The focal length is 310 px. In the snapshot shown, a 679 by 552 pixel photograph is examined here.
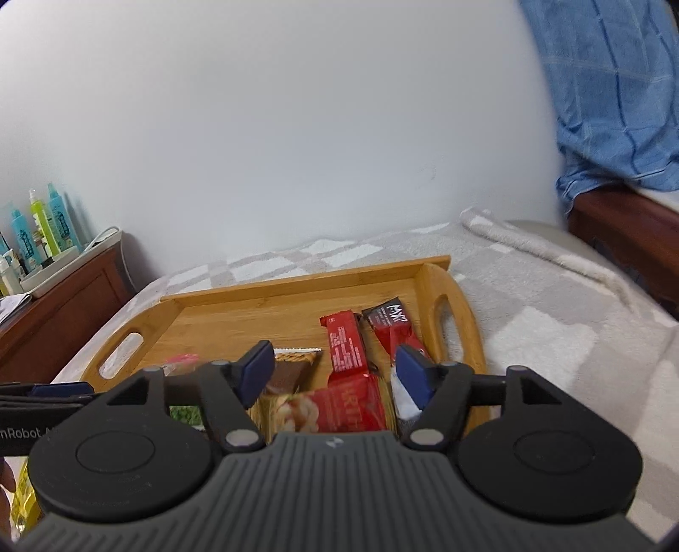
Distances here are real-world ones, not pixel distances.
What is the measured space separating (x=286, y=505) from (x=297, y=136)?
0.564 m

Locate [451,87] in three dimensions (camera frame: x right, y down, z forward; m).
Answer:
(0.198, -0.314, 0.453)

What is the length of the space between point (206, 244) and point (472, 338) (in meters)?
0.598

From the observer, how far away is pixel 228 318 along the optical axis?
1.122 ft

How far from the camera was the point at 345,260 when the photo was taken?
1.511 feet

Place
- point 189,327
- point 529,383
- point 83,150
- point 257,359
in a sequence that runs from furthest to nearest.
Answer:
1. point 83,150
2. point 189,327
3. point 257,359
4. point 529,383

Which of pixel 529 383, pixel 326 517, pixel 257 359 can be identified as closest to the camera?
pixel 326 517

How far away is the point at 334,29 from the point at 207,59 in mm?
243

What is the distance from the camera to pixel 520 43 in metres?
0.384

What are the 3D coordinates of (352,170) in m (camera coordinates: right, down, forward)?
(0.030, -0.177, 0.546)

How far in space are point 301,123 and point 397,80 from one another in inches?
7.27

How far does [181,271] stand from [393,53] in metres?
0.606

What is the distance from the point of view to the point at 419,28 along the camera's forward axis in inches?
16.08

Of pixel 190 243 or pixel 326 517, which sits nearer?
pixel 326 517

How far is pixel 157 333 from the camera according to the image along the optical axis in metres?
0.339

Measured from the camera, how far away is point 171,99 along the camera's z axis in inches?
19.87

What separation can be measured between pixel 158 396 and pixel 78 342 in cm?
61.0

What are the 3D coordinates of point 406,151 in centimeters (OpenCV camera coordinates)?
(12.4, -20.8, 51.8)

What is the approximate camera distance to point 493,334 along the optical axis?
23.7 centimetres

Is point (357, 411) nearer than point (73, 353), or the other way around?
point (357, 411)

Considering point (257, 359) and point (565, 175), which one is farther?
point (565, 175)

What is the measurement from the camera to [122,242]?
660 mm

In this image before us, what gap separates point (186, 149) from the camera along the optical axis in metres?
0.554
